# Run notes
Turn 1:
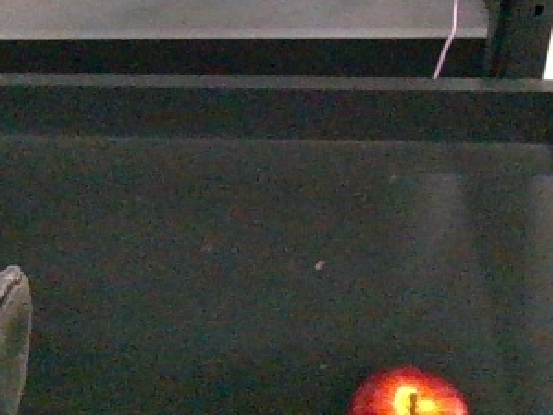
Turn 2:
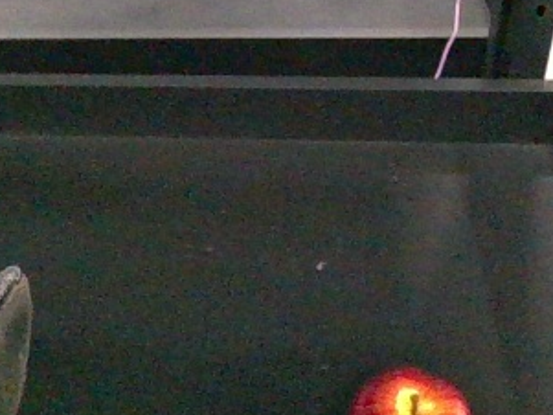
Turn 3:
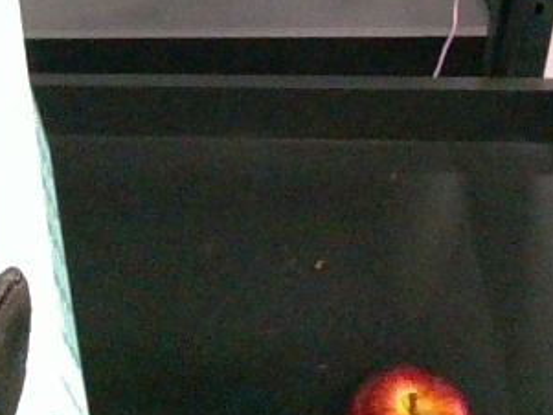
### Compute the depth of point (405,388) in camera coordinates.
50.3 cm

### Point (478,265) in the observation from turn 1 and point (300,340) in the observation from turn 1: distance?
18.6 cm

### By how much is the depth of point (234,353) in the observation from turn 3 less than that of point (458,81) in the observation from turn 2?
20.5 cm

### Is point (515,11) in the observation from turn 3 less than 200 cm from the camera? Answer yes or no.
Yes

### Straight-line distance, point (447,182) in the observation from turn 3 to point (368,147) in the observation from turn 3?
10.1 cm

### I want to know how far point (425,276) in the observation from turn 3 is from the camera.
67.0 cm

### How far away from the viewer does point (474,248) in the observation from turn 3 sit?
69.7 cm

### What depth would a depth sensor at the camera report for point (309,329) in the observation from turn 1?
62.3 cm

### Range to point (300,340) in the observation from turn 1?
61.4 cm

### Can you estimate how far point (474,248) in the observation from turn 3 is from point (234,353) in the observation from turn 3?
25.3 cm

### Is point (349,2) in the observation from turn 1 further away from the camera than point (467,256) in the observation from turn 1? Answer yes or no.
Yes

